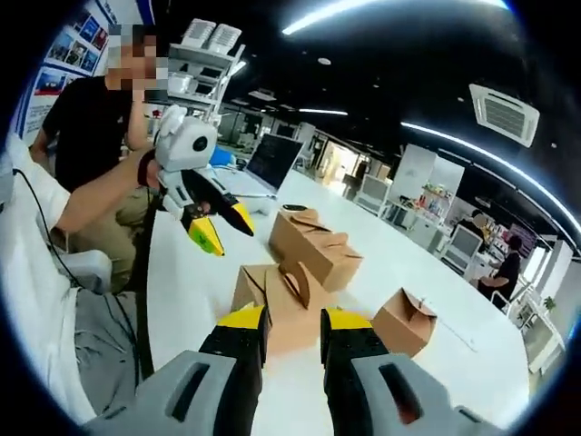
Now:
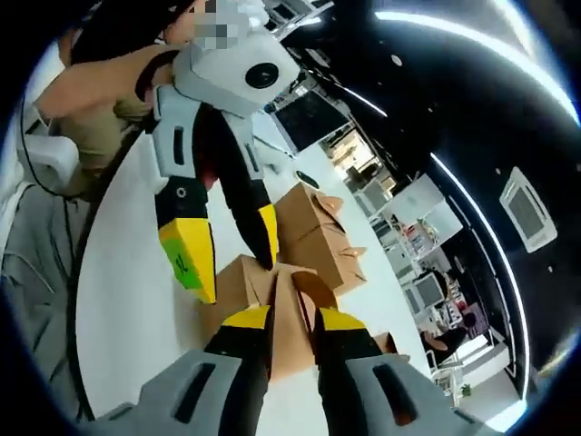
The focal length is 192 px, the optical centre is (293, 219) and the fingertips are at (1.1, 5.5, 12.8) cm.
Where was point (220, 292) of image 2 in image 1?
[237, 289]
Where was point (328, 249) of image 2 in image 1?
[313, 247]
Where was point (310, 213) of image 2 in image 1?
[293, 230]
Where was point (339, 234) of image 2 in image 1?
[323, 234]
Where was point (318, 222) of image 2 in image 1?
[300, 233]
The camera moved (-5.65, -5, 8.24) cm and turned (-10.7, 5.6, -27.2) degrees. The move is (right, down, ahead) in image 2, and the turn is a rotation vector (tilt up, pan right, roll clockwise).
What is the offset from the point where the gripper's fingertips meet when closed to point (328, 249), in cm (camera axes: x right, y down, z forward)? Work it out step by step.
Match in image 1: (313, 247)
Lens distortion: small
With the camera's turn undone = (313, 247) rotated by (10.7, -5.6, 27.2) degrees = (288, 214)
Parallax in x = 288 - 328 = -40 px
Pixels from centre = 288 - 293 = -5 px
Depth = (focal length * move right - pixels from centre * move ahead) / parallax = (192 * (-5.65) - (-5) * 8.24) / (-40) = (-1084.8 - (-41.2)) / (-40) = -1043.6 / (-40) = 26.1 cm
Right of the camera = (x - centre x) * depth / focal length = (328 - 293) * 26.1 / 192 = 4.8 cm
Down from the camera = (y - centre y) * depth / focal length = (249 - 219) * 26.1 / 192 = 4.1 cm
From the fingertips = (right, down, depth) - fingertips = (4.8, 4.1, 26.1) - (1.1, 5.5, 12.8) = (3.7, -1.4, 13.3) cm
Between the fingers? no
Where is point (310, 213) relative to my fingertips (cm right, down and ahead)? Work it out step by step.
Match in image 1: (293, 230)
Lens distortion: small
With the camera's turn undone = (293, 230) rotated by (10.7, -5.6, 27.2) degrees = (278, 190)
Parallax in x = 278 - 310 = -32 px
Pixels from centre = 278 - 293 = -15 px
Depth = (focal length * move right - pixels from centre * move ahead) / parallax = (192 * (-5.65) - (-15) * 8.24) / (-32) = (-1084.8 - (-123.6)) / (-32) = -961.2 / (-32) = 30.0 cm
Right of the camera ≈ 2.5 cm
Down from the camera ≈ -1.0 cm
From the fingertips = (right, down, depth) - fingertips = (2.5, -1.0, 30.0) - (1.1, 5.5, 12.8) = (1.4, -6.5, 17.2) cm
Between the fingers? no
